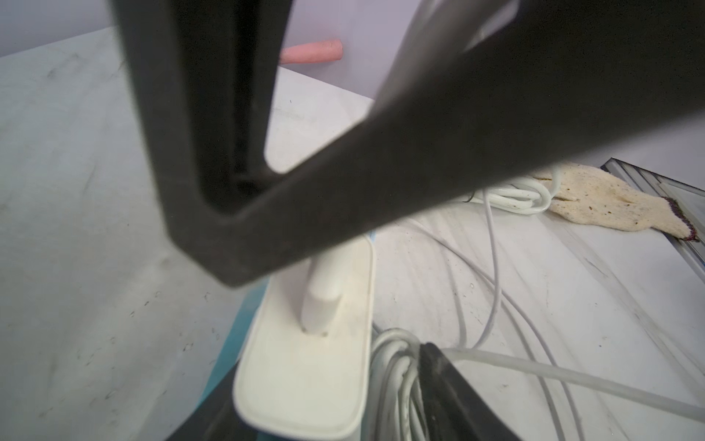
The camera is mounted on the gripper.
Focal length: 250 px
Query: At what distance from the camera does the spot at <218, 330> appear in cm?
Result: 13.4
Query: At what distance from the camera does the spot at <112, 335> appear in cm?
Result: 12.1
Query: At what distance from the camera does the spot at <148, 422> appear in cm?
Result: 10.5
